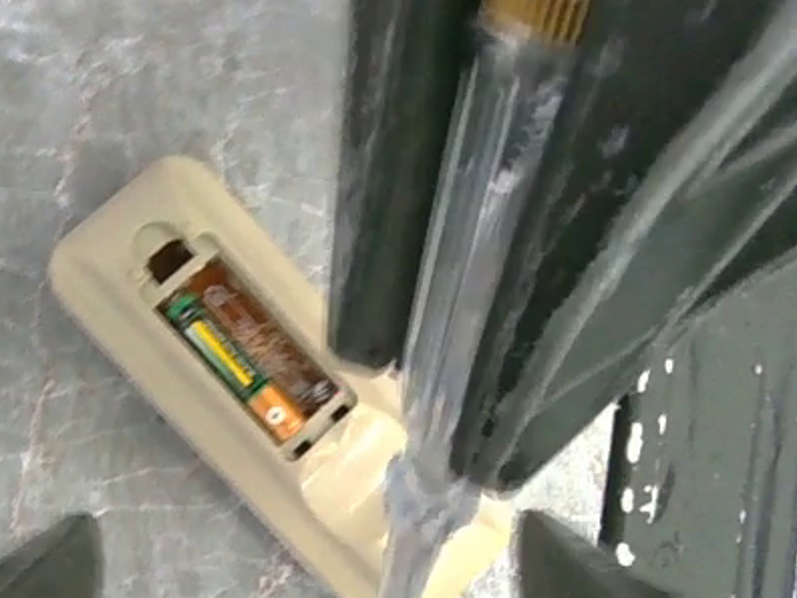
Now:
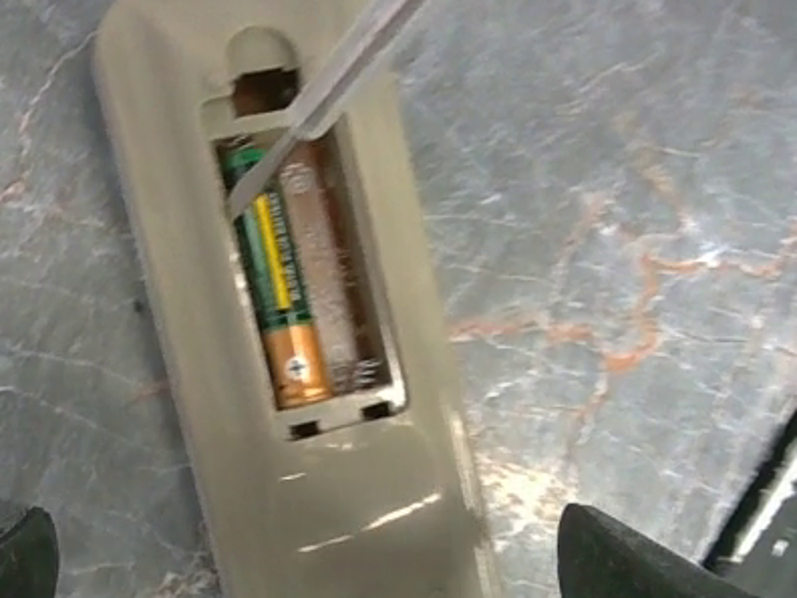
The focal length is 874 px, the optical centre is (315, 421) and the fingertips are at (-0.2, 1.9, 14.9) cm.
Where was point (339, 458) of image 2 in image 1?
[331, 455]
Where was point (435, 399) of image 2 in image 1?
[371, 382]
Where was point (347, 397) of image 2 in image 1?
[316, 414]
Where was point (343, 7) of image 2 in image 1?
[186, 178]
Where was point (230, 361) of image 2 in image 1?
[232, 429]
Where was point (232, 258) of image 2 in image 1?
[201, 369]
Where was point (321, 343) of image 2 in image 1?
[283, 390]
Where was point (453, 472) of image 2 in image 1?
[407, 421]
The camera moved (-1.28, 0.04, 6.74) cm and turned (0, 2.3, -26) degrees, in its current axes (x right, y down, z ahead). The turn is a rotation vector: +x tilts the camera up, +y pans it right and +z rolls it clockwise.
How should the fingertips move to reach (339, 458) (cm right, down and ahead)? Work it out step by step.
Same point in image 1: (331, 455)
Lens distortion: small
Without the rotation = (331, 455) rotated by (0, -2.3, 26) degrees = (281, 451)
Disparity in x = 281 − 339 = -58 px
Pixels from centre = 281 − 315 = -34 px
Depth = (focal length × move right − pixels from centre × move ahead) ÷ disparity = (874 × (-1.28) − (-34) × 6.74) ÷ (-58) = (-1118.72 − (-229.16)) ÷ (-58) = -889.56 ÷ (-58) = 15.3 cm
Right of the camera = (x − centre x) × depth ÷ focal length = (339 − 315) × 15.3 ÷ 874 = 0.4 cm
Down from the camera = (y − centre y) × depth ÷ focal length = (458 − 421) × 15.3 ÷ 874 = 0.6 cm
Offset = (right, down, depth) − fingertips = (0.4, 0.6, 15.3) − (-0.2, 1.9, 14.9) = (0.6, -1.3, 0.4) cm
Between the fingers? maybe
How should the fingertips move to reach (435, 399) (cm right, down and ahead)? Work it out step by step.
Same point in image 1: (371, 382)
Lens distortion: small
Without the rotation = (371, 382) rotated by (0, -2.3, 26) degrees = (348, 403)
Disparity in x = 348 − 435 = -87 px
Pixels from centre = 348 − 315 = 33 px
Depth = (focal length × move right − pixels from centre × move ahead) ÷ disparity = (874 × (-1.28) − 33 × 6.74) ÷ (-87) = (-1118.72 − 222.42) ÷ (-87) = -1341.14 ÷ (-87) = 15.4 cm
Right of the camera = (x − centre x) × depth ÷ focal length = (435 − 315) × 15.4 ÷ 874 = 2.1 cm
Down from the camera = (y − centre y) × depth ÷ focal length = (399 − 421) × 15.4 ÷ 874 = -0.4 cm
Offset = (right, down, depth) − fingertips = (2.1, -0.4, 15.4) − (-0.2, 1.9, 14.9) = (2.3, -2.3, 0.5) cm
Between the fingers? no
